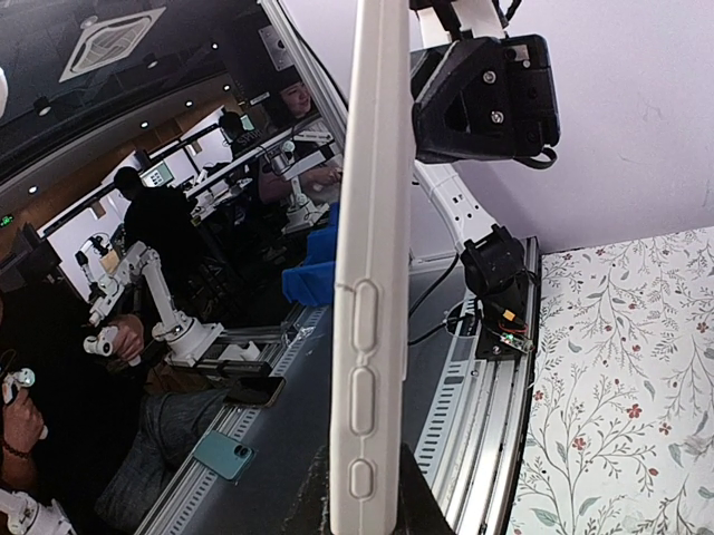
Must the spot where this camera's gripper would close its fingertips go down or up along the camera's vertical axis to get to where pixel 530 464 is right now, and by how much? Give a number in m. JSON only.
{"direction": "down", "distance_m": 0.173}

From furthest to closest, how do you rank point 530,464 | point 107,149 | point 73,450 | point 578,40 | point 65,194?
1. point 107,149
2. point 65,194
3. point 73,450
4. point 578,40
5. point 530,464

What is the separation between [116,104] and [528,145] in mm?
5138

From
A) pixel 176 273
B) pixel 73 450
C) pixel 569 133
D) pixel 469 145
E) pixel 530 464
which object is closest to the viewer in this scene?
pixel 469 145

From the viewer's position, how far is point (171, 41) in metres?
3.597

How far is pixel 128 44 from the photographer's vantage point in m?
2.943

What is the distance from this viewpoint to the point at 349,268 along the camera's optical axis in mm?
68

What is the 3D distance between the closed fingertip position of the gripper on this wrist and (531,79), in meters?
0.197

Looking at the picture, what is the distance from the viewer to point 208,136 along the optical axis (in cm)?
368.9

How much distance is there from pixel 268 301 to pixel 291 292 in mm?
2280

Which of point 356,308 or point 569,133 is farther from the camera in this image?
point 569,133

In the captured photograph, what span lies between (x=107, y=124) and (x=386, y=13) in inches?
198.11

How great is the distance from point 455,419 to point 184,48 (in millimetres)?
5149

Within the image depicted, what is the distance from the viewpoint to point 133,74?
3782mm

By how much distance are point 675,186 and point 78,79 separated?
4559 millimetres

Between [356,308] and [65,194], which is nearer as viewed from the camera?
[356,308]

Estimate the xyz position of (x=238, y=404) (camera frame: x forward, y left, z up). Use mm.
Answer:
(706, 243, -279)

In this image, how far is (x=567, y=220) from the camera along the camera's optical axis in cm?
66.3

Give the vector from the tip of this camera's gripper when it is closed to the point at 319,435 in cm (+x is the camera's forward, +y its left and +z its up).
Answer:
(45.7, 6.2, -21.2)

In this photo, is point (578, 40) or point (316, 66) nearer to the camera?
point (578, 40)

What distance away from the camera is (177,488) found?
56.0 cm

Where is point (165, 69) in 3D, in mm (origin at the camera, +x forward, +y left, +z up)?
(4058, 2510, 2543)

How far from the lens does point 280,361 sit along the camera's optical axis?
77.3 cm

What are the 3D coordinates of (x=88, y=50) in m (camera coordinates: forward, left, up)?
(2.435, 2.425, 1.927)

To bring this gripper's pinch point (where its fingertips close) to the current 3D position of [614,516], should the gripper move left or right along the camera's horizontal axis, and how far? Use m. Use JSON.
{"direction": "right", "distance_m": 0.249}

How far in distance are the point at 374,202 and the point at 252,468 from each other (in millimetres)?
606

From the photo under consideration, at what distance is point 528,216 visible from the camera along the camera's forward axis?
69.5 centimetres
